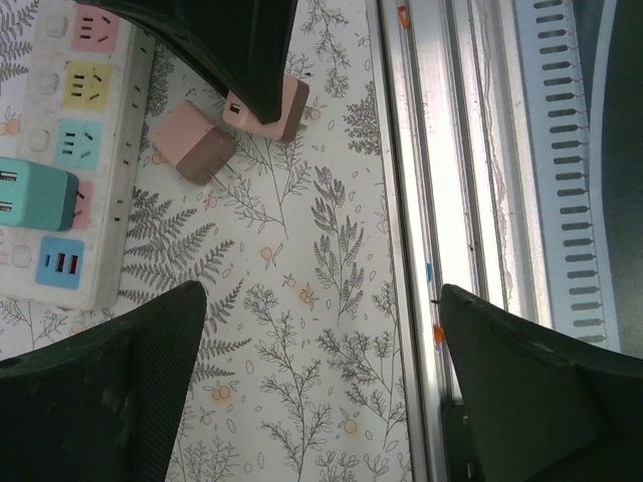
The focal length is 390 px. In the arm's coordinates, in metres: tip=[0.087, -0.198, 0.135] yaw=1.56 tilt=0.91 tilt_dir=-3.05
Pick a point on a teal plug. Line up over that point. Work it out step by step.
Teal plug: at (35, 194)
Where the gripper would land: (346, 274)
Offset right in the image: about -0.182 m
Offset up in the image: about 0.049 m
Image right, in the arm's axes = (cos(yaw), sin(yaw)) = (cos(1.56), sin(1.56)) = (0.011, 1.000)
Image up, in the arm's axes = (-sin(yaw), cos(yaw)) = (-1.000, 0.011)
Move = offset right * image right + offset up * image up = -0.182 * (0.011, 1.000) + 0.049 * (-1.000, 0.011) = (-0.051, -0.181) m
New position = tip + move = (0.087, -0.198) + (-0.051, -0.181) = (0.036, -0.379) m
Length of the move = sqrt((-0.051)^2 + (-0.181)^2) = 0.188 m
Lined up to begin with (within 0.02 m)? 0.188 >= 0.02, so no
